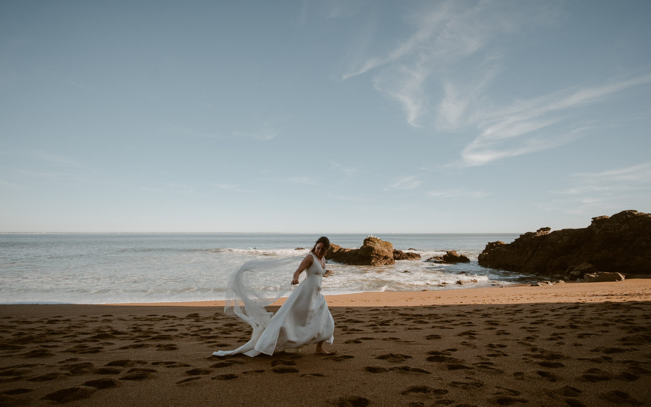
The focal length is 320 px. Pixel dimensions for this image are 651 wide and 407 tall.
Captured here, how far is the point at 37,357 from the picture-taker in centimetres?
473

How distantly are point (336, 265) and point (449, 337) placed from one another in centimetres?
2090

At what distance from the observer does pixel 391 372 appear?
3.98 metres

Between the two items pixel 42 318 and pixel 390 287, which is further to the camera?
pixel 390 287

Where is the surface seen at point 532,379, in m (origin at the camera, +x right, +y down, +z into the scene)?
(2.37, 2.02, 3.65)

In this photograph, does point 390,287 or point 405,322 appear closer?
point 405,322

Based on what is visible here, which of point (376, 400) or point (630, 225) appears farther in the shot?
point (630, 225)

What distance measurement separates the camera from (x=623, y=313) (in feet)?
23.5

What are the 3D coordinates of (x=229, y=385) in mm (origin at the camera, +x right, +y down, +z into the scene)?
(-1073, 2048, 3568)

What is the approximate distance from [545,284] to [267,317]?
15.6 metres

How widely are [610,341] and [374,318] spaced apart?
455 centimetres

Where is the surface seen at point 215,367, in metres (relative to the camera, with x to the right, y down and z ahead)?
(-1.45, 2.15, 4.17)

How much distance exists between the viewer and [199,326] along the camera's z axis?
734 cm

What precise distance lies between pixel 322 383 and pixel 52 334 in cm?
605

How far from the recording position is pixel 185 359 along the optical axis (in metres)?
4.62

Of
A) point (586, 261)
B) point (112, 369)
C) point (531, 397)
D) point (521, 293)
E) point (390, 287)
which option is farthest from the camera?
point (586, 261)

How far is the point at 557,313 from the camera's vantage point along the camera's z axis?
773 centimetres

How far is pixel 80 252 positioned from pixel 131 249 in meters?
9.68

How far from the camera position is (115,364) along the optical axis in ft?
14.1

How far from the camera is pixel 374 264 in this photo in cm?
2659

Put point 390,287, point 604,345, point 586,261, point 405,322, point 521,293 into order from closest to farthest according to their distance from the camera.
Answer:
1. point 604,345
2. point 405,322
3. point 521,293
4. point 390,287
5. point 586,261

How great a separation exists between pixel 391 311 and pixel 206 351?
19.0 ft

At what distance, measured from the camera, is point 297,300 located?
4750 millimetres
